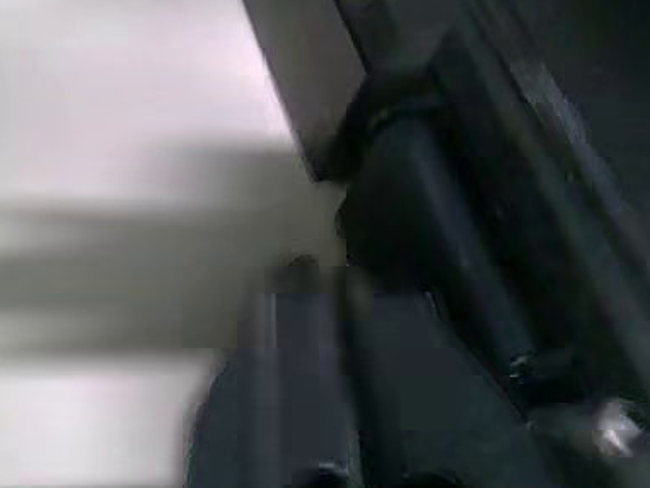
| closer to viewer the spot at pixel (125, 236) vs the spot at pixel (190, 487) | The spot at pixel (190, 487) |
| the spot at pixel (94, 297) depth | 9 cm |
| the spot at pixel (94, 178) depth | 10 cm |
| Euclidean the spot at pixel (226, 203)–the spot at pixel (125, 236) | 2 cm |
| the spot at pixel (55, 217) camera distance | 10 cm |
